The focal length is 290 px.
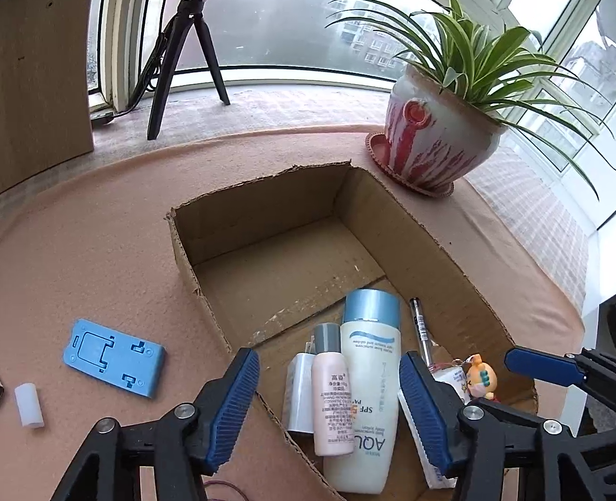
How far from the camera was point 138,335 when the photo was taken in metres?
0.165

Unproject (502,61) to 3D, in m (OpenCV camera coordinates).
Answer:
(0.183, -0.192, 0.188)

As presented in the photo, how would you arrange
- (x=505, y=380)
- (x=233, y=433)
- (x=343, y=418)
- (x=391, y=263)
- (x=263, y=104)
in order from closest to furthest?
1. (x=233, y=433)
2. (x=343, y=418)
3. (x=505, y=380)
4. (x=391, y=263)
5. (x=263, y=104)

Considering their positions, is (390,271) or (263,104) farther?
(263,104)

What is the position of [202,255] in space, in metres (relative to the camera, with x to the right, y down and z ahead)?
(-0.078, 0.003, 0.204)

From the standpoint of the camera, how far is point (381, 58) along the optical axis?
0.580 m

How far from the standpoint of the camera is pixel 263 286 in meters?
0.209

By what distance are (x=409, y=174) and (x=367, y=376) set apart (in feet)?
0.908

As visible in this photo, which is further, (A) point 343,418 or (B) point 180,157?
(B) point 180,157

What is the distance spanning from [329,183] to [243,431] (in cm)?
20.0

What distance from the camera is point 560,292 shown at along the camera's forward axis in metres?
0.341

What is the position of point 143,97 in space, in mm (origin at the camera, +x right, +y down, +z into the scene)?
(-253, -237, 344)

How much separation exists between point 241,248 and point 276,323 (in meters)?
0.069

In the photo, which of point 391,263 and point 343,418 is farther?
point 391,263

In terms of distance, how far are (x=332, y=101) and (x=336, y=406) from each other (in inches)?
19.91

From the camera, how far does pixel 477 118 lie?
0.246m

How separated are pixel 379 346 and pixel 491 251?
269 mm

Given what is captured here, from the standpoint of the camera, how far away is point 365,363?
0.531 ft

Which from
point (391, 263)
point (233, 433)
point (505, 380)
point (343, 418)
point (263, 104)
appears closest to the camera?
point (233, 433)

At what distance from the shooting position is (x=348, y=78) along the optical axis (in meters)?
0.573

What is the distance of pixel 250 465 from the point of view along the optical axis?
134mm

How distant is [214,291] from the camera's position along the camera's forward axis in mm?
196

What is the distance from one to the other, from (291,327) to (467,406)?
0.464 ft
